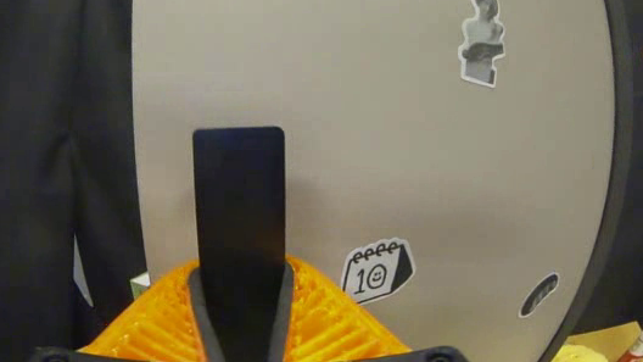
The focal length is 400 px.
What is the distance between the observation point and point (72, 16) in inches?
33.24

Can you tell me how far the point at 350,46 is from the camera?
0.573 ft

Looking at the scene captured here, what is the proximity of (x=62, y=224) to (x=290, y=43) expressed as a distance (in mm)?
938

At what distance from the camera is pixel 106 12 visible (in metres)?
0.851

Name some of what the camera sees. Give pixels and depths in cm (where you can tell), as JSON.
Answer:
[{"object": "black upright handle", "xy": [239, 204]}, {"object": "shoe cabinet door", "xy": [365, 106], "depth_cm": 18.5}]

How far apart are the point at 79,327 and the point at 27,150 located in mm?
553

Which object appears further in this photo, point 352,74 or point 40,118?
point 40,118

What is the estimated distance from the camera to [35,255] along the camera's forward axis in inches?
30.23

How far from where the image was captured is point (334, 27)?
0.169 meters

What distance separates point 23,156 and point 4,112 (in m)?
0.129

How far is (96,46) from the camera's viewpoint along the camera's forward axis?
863mm

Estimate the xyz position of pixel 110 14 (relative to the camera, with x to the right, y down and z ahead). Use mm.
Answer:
(-551, -486, 851)

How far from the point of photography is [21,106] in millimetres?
735

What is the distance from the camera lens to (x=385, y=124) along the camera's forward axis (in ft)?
0.629

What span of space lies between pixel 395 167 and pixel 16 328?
0.987 meters

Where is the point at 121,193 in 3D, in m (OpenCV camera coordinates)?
(-0.484, 0.053, 0.898)

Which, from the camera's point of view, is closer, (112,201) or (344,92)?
(344,92)
